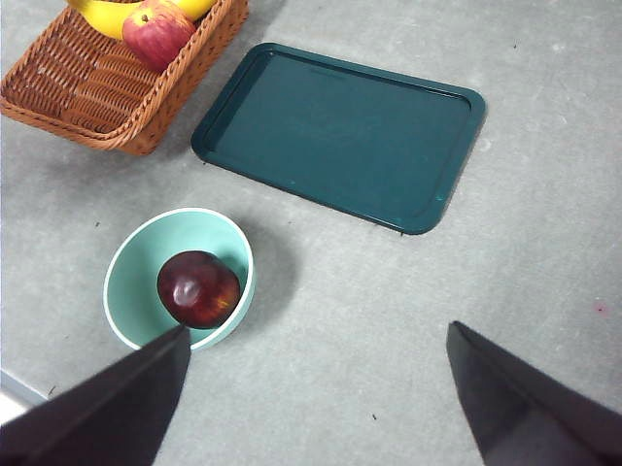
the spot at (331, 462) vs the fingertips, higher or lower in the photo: lower
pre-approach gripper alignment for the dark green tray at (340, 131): right 22 millimetres and up 7 millimetres
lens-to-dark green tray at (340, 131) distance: 439 millimetres
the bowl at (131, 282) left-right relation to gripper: left
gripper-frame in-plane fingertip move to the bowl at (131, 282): left 154 millimetres and down 99 millimetres
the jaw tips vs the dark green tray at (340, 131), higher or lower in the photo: lower
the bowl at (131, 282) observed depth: 362 millimetres
